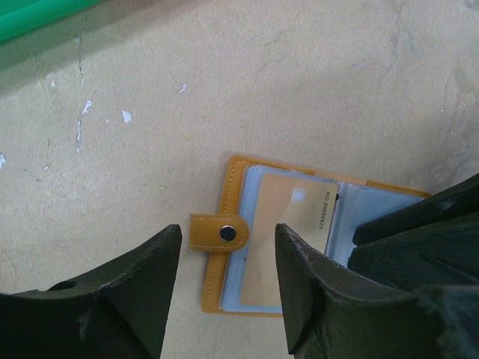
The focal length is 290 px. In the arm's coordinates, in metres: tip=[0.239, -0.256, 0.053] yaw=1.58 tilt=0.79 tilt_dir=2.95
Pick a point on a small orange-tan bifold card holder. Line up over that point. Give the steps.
Small orange-tan bifold card holder: pixel (266, 194)
Spot straight below the gripper: (221, 222)
Gap right in the image ≈ 0.031 m
Gap up in the image ≈ 0.015 m
Image right, in the arm's axes = (cos(yaw), sin(yaw)) = (cos(1.58), sin(1.58)) = (-0.009, 1.000)
Image up, in the arm's axes = (-sin(yaw), cos(yaw)) = (-1.000, -0.009)
Move = gap right × image right + gap up × image up = 0.031 × (-0.009, 1.000) + 0.015 × (-1.000, -0.009) = (-0.015, 0.031) m
New position = tip + move = (0.239, -0.256) + (-0.015, 0.031) = (0.224, -0.225) m
Distance to move = √((-0.015)² + 0.031²) = 0.034 m
Lined up already (within 0.02 m)? 0.034 ≥ 0.02, so no
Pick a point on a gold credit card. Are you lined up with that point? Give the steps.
Gold credit card: pixel (301, 203)
Spot straight below the gripper: (221, 222)
Gap right in the image ≈ 0.055 m
Gap up in the image ≈ 0.007 m
Image right, in the arm's axes = (cos(yaw), sin(yaw)) = (cos(1.58), sin(1.58)) = (-0.009, 1.000)
Image up, in the arm's axes = (-sin(yaw), cos(yaw)) = (-1.000, -0.009)
Move = gap right × image right + gap up × image up = 0.055 × (-0.009, 1.000) + 0.007 × (-1.000, -0.009) = (-0.007, 0.055) m
New position = tip + move = (0.239, -0.256) + (-0.007, 0.055) = (0.232, -0.201) m
Distance to move = √((-0.007)² + 0.055²) = 0.055 m
Lined up (within 0.02 m)? 0.055 ≥ 0.02, so no
